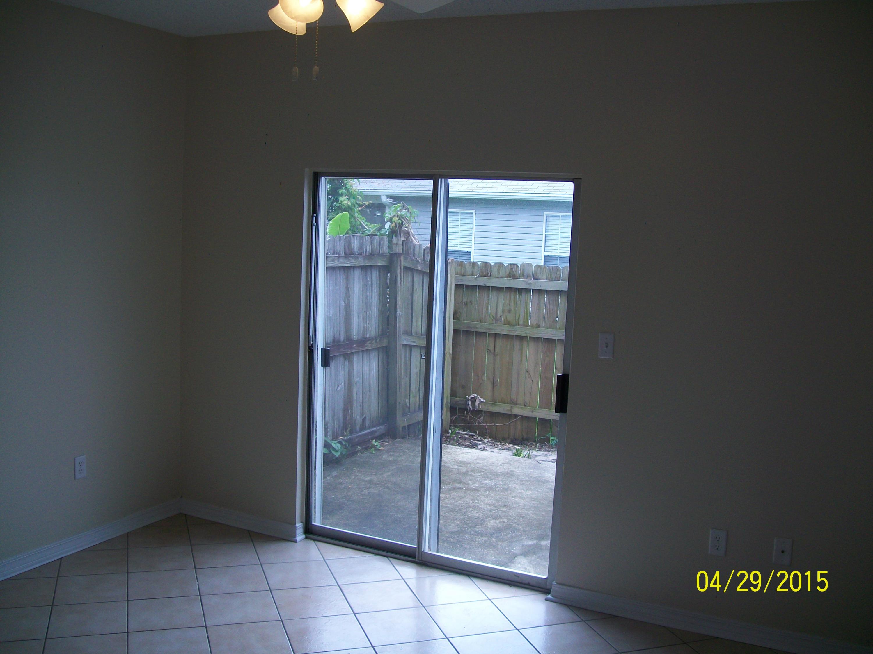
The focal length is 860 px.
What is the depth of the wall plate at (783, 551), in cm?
360.7
